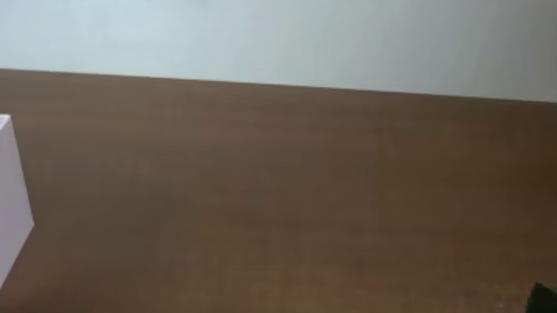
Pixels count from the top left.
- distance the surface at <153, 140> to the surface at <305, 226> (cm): 18.6
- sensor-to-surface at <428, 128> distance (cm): 55.5
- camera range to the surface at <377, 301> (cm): 33.8
